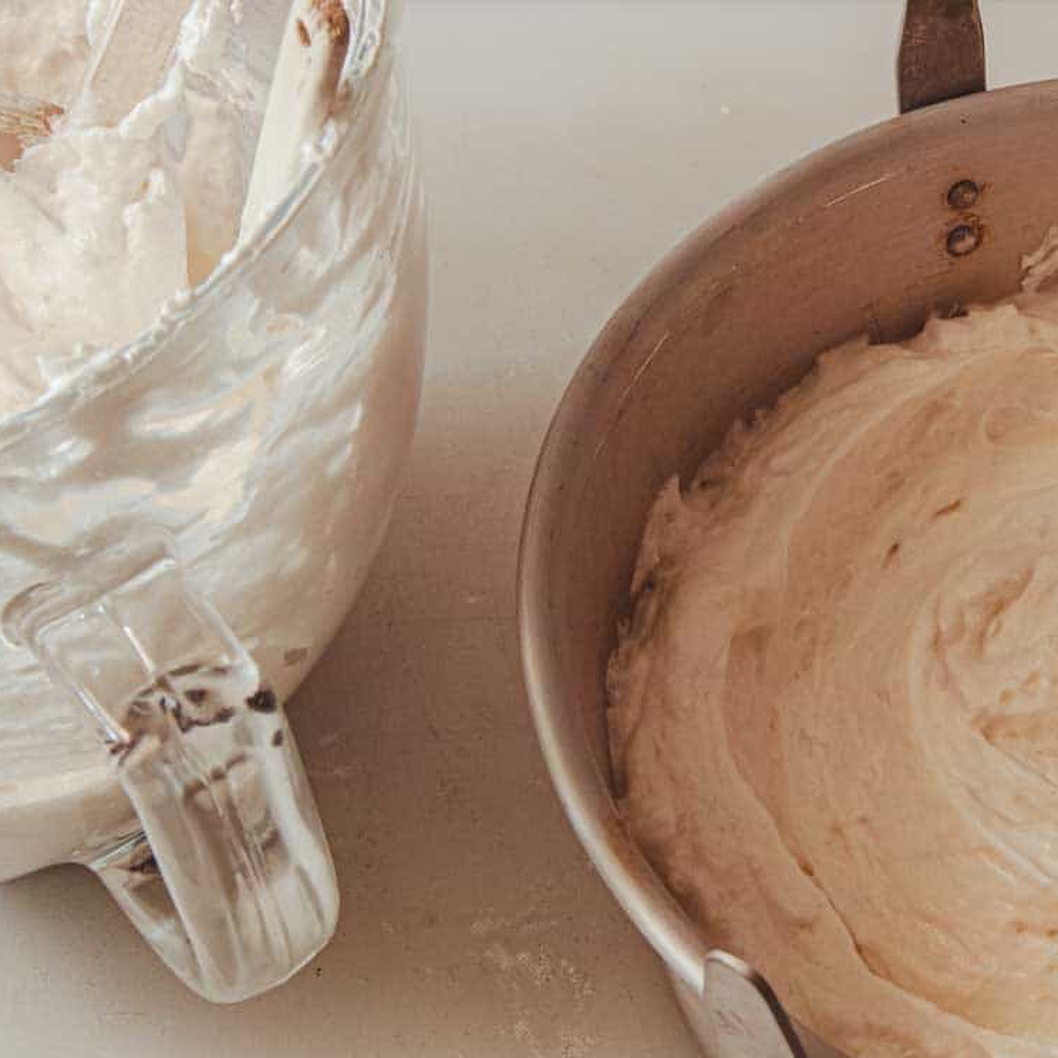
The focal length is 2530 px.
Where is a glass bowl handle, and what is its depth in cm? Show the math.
Location: (189, 768)
Endpoints: (97, 551), (278, 983)
Apparent span = sqrt((278 - 97)**2 + (983 - 551)**2) = 468 px
Actual span ~ 9.2 cm
Depth = focal length * actual span / apparent span = 2530 * 9.2 / 468 = 49.7 cm
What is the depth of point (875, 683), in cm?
62.5
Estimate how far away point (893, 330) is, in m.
0.691
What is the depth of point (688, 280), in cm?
61.9
